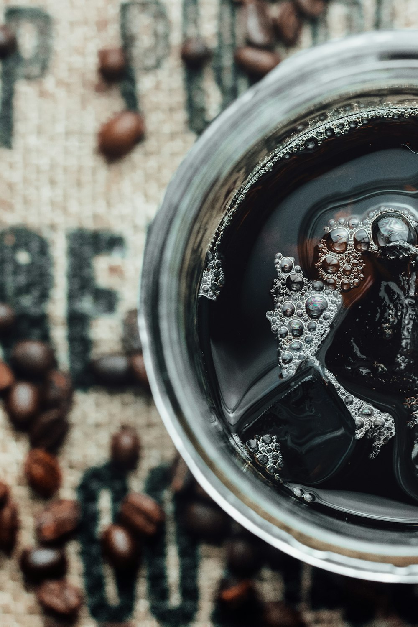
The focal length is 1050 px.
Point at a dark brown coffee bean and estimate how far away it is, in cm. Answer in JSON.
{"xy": [121, 134], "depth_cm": 21.6}
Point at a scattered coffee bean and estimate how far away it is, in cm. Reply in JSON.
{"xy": [120, 548], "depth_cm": 21.2}
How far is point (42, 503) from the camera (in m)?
0.218
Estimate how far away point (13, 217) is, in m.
0.222
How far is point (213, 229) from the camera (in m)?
0.181
